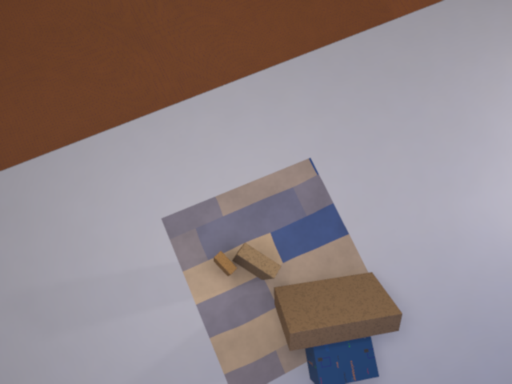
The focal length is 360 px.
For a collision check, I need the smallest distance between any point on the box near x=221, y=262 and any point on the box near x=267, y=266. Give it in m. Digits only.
0.01
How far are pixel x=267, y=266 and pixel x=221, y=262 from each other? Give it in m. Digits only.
0.07
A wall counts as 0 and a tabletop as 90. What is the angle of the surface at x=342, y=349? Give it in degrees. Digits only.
90
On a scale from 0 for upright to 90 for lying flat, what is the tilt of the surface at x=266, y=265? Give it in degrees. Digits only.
90
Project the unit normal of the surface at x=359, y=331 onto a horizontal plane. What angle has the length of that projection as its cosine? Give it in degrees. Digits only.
49
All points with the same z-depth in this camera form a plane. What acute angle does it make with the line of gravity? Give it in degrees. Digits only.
74
